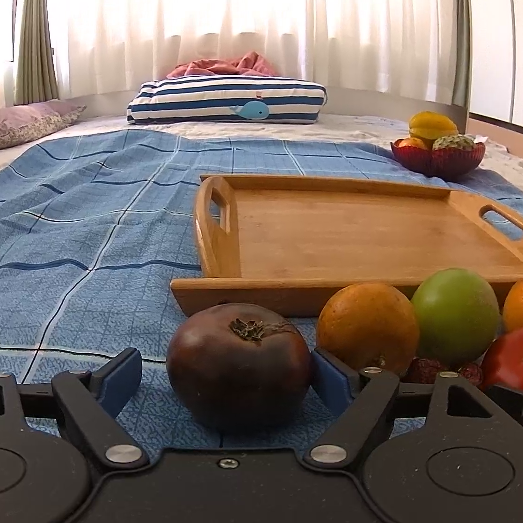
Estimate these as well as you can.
In reality, the dark purple tomato is 59 millimetres wide.
The photo places the dark purple tomato at a depth of 129 millimetres.
